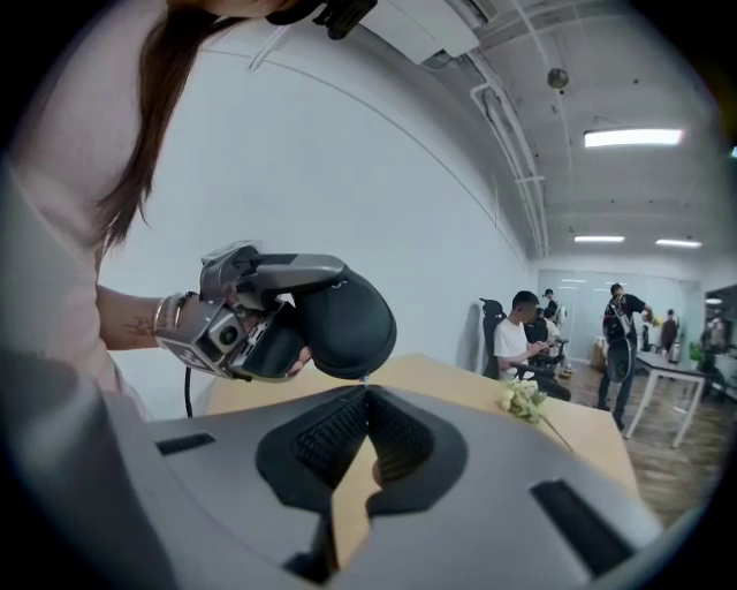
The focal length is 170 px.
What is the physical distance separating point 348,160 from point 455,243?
3.124 feet

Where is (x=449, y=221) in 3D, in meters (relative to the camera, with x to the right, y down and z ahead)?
(0.587, -0.570, 1.166)

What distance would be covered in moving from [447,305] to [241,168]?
4.475 feet

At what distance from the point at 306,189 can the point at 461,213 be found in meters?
1.24

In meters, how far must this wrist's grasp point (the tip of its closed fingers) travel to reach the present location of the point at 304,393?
0.49

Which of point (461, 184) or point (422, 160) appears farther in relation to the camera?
point (461, 184)

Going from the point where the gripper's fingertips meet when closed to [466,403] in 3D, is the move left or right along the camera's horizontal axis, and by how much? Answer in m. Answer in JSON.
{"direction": "right", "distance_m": 0.320}

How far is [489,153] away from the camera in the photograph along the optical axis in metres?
1.80

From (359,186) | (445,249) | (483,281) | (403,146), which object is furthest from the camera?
(483,281)

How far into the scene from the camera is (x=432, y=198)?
1035 millimetres

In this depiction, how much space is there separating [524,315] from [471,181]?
4.444 ft

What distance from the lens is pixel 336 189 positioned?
0.67m

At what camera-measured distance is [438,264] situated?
1099 mm

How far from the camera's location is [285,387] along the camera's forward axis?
48.9 cm

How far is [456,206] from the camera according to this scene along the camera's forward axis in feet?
4.00

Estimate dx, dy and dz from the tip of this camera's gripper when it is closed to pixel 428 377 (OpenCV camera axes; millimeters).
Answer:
(252, 279, 569)

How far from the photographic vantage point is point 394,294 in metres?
0.89

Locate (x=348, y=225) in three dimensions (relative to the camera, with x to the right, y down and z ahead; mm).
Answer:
(-96, -317, 716)

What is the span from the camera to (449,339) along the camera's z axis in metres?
1.27

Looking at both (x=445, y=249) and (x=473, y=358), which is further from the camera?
(x=473, y=358)

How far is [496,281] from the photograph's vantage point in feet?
6.10

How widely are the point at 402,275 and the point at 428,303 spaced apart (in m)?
0.29

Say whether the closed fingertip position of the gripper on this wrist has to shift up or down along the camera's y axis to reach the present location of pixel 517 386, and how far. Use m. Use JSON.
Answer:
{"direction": "down", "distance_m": 0.230}

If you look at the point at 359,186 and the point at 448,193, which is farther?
the point at 448,193

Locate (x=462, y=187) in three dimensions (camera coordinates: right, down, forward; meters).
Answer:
(0.810, -0.984, 1.279)

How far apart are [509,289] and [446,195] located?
2073mm

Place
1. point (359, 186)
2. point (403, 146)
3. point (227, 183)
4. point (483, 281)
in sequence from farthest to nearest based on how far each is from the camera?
point (483, 281) → point (403, 146) → point (359, 186) → point (227, 183)
